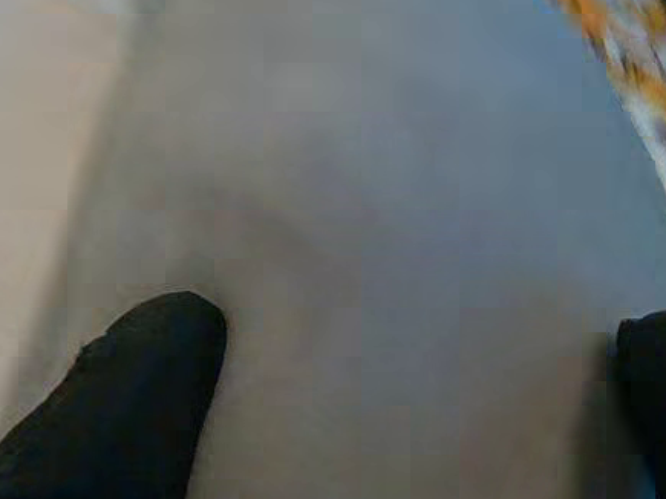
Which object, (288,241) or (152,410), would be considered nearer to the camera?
(152,410)

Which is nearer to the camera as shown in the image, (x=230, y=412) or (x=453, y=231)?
(x=230, y=412)

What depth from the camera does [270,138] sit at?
0.12m

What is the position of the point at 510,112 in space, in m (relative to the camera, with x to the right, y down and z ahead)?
(0.041, -0.031, 0.143)

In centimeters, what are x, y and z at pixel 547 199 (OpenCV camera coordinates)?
(4.4, -1.0, 12.5)

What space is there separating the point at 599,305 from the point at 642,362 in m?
0.02

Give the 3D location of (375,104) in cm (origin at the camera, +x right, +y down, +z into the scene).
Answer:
(0.9, -3.1, 13.4)

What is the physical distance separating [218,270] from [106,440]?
45 millimetres

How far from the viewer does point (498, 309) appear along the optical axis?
0.10 metres

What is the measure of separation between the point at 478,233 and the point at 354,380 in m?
0.04

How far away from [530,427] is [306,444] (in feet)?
0.11

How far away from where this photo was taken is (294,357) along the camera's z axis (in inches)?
3.85

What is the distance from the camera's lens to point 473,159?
128 millimetres

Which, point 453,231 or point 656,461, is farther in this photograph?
point 453,231

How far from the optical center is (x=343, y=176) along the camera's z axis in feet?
0.39

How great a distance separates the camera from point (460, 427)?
94 millimetres

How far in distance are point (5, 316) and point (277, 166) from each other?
136mm

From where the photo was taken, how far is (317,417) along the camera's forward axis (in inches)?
3.65

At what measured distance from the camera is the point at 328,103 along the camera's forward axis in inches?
5.24

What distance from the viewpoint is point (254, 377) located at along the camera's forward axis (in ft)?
0.31
